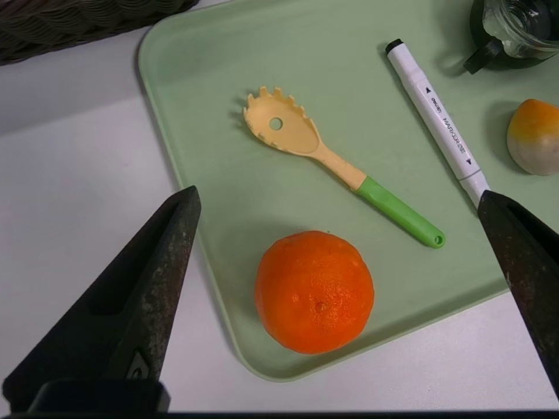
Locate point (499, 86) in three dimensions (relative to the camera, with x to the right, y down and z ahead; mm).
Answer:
(179, -100, 290)

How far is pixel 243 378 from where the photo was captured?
10.39 inches

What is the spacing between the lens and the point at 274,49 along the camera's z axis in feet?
0.936

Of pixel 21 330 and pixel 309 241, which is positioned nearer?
pixel 309 241

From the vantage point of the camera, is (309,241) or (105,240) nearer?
(309,241)

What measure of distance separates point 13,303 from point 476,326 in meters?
0.329

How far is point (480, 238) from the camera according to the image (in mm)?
277

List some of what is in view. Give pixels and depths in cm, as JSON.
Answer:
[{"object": "spoon", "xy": [339, 169], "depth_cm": 26.5}]

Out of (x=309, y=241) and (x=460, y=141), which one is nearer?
(x=309, y=241)

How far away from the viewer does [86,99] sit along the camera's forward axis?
0.278 metres

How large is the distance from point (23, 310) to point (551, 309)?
0.984ft

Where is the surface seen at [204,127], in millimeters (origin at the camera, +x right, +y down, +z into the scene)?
(-53, -59, 278)

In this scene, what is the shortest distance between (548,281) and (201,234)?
8.70 inches

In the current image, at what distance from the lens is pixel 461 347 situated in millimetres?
271

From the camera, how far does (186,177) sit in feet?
0.897

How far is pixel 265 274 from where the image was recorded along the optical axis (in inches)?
8.38

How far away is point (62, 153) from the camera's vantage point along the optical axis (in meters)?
0.274

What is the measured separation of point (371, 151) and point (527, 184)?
0.428ft
